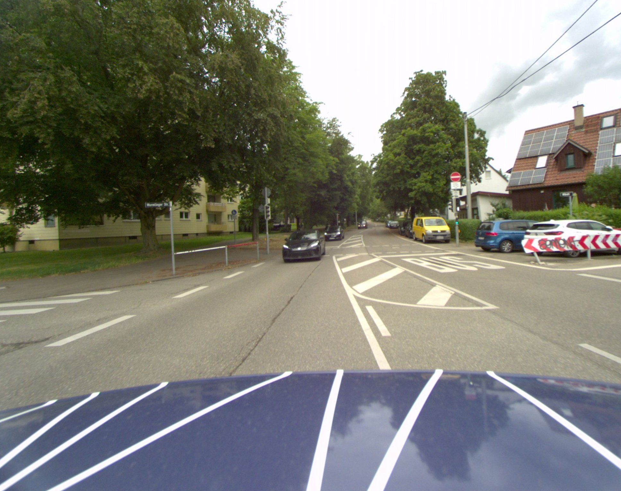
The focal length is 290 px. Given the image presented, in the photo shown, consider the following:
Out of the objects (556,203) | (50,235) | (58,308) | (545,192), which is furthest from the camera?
(50,235)

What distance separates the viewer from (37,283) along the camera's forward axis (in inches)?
517

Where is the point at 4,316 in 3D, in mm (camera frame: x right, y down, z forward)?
(-7414, 1696, 8194)

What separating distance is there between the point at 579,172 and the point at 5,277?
32960mm

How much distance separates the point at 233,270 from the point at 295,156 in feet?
44.2

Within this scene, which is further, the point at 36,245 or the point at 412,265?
the point at 36,245

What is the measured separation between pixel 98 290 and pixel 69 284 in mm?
2268

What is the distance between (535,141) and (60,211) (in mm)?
34123

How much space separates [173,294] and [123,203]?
567 inches

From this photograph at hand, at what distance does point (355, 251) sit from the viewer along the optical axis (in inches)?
750

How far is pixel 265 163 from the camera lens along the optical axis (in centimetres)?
2384

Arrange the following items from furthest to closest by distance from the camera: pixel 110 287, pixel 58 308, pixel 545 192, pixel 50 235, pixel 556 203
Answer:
pixel 50 235
pixel 556 203
pixel 545 192
pixel 110 287
pixel 58 308

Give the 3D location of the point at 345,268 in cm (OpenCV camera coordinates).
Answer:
(146, 91, 1181)

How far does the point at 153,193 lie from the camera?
22878mm

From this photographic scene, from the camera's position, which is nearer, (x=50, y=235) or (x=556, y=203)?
(x=556, y=203)

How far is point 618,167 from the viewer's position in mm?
14482

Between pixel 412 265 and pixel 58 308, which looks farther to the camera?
pixel 412 265

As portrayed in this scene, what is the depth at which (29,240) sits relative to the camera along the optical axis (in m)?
26.5

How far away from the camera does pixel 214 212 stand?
136 ft

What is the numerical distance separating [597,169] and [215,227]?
1552 inches

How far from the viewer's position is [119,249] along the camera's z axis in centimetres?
2570

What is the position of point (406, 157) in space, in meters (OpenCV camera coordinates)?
(10.60, -9.51, 30.38)

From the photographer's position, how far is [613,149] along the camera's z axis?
17545mm
